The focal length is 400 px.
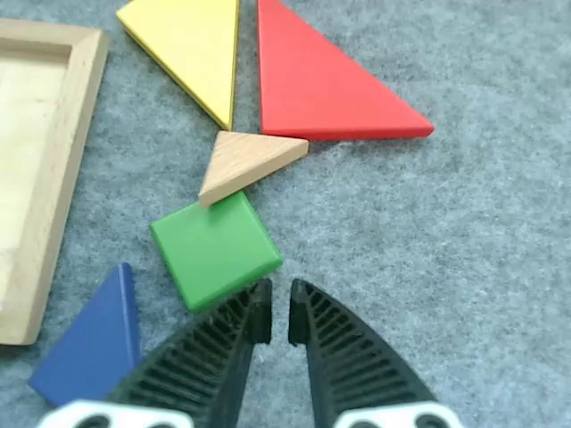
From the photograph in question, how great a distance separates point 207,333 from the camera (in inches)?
3.92

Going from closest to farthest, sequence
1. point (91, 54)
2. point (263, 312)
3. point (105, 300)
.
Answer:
point (263, 312) → point (105, 300) → point (91, 54)

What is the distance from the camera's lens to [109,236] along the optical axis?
0.486 feet

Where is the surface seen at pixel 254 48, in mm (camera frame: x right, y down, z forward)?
(-17, -71, 172)

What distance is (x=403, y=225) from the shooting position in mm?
157

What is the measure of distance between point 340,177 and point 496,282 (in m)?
0.071

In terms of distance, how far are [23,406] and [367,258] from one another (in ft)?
0.419

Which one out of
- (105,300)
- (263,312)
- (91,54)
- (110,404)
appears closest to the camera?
(110,404)

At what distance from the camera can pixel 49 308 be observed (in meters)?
0.140

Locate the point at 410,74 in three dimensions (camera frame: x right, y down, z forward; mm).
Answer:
(50, -61, 175)

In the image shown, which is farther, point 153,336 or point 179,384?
point 153,336

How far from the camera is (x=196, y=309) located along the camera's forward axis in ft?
0.438

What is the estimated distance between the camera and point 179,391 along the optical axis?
3.16 inches

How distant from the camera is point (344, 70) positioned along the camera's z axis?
163mm

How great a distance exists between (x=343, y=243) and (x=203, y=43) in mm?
97

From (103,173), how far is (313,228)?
0.083 metres

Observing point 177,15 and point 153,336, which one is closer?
point 153,336

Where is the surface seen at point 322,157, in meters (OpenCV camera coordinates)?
(0.011, -0.023, 0.162)

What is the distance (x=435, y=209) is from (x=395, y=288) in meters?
0.036

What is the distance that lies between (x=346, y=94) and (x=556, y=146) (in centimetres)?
9.3

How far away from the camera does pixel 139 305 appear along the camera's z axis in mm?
142

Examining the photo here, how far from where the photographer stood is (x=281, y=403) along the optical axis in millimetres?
138

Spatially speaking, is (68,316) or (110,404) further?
(68,316)
